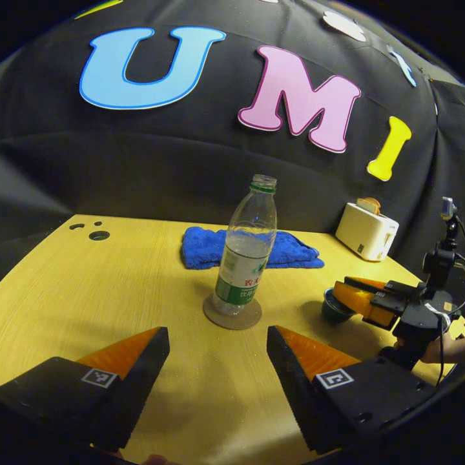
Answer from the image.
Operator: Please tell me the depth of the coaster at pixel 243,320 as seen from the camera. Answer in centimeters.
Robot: 31.4 centimeters
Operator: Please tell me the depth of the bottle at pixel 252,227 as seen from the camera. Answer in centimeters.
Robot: 24.5 centimeters
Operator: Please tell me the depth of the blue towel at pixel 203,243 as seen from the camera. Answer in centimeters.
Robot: 46.6 centimeters
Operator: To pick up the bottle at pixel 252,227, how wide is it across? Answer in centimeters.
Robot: 6.0 centimeters
